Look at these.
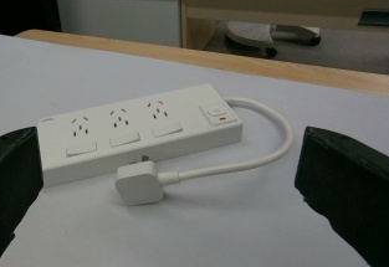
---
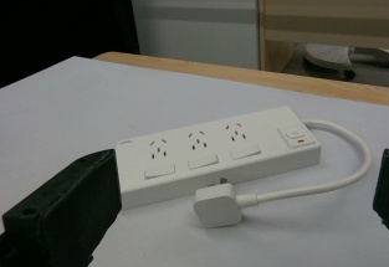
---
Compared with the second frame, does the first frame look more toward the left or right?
right
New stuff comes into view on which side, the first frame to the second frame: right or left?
left
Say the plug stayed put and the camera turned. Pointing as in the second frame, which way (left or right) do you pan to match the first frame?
right
